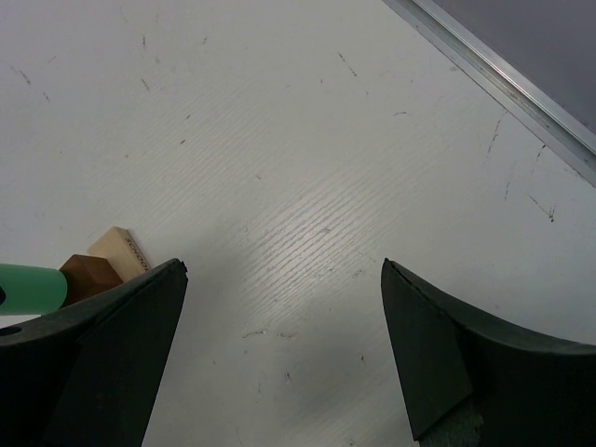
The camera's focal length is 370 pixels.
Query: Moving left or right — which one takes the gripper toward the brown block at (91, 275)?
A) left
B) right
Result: A
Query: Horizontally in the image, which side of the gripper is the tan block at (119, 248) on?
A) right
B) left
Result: B
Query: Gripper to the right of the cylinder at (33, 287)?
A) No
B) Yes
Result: B
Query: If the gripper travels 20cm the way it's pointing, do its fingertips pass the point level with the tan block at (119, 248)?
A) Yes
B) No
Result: A
